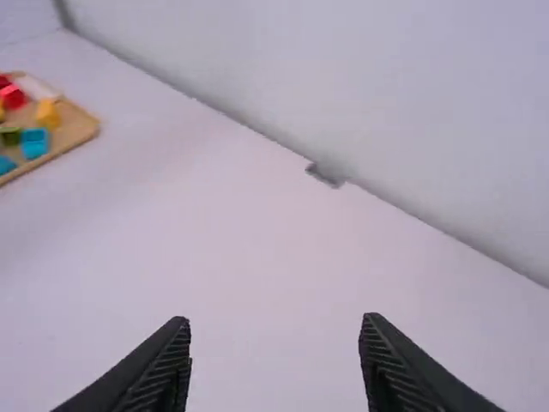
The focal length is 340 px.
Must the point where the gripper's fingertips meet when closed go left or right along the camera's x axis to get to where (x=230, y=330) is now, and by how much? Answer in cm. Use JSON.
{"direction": "left", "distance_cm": 5.3}

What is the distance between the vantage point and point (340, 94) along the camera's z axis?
509 mm

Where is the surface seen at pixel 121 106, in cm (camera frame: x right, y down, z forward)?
(-29.4, -19.8, 63.7)

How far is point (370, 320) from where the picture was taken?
96mm

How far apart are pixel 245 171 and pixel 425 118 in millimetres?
280

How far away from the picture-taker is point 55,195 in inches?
19.10

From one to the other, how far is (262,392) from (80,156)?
1.482ft

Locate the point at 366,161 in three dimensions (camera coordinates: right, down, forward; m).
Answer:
(0.149, -0.079, 0.552)

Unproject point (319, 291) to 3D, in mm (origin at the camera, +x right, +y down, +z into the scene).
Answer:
(56, 104, 431)

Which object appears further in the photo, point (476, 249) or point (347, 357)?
point (476, 249)

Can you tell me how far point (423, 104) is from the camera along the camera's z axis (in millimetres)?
444

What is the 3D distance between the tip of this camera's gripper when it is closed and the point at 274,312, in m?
0.325

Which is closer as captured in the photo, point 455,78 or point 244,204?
point 455,78

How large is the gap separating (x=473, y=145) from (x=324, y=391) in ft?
1.166

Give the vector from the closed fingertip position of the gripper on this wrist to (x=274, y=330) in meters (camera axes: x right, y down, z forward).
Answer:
(-0.003, 0.106, 0.297)

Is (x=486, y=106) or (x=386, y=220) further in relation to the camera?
(x=386, y=220)

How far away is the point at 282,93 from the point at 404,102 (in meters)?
0.207

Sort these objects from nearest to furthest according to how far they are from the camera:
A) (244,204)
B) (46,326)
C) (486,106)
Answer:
(46,326) → (486,106) → (244,204)

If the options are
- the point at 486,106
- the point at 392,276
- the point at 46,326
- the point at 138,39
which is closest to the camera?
the point at 46,326

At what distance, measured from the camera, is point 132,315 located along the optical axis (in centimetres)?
38.7

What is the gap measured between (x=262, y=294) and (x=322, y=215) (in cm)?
16.2

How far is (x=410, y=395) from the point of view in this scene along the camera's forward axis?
0.072 m

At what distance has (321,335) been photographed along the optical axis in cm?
39.4

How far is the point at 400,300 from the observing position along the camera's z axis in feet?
1.426

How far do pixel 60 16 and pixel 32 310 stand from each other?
2.511 feet

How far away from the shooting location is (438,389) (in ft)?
0.201

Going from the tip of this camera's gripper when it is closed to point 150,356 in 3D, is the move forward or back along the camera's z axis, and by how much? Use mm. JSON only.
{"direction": "back", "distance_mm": 19}
